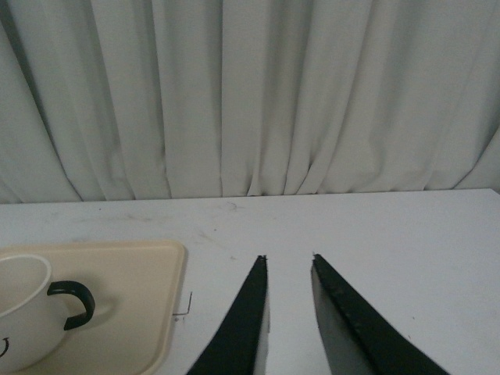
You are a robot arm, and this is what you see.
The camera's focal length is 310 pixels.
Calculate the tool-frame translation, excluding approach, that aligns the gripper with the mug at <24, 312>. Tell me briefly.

Go 21.8cm left and 17.1cm down.

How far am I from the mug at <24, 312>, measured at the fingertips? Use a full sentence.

The distance from the fingertips to the mug at <24, 312> is 30.0cm.

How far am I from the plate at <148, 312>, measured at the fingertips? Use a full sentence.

The distance from the fingertips to the plate at <148, 312> is 34.7cm.

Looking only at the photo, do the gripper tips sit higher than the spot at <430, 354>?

Yes.

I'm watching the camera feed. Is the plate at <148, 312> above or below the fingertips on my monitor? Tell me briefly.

The plate at <148, 312> appears below the fingertips in the camera image.

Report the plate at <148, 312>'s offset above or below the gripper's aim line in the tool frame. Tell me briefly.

The gripper should go 25.9cm down.

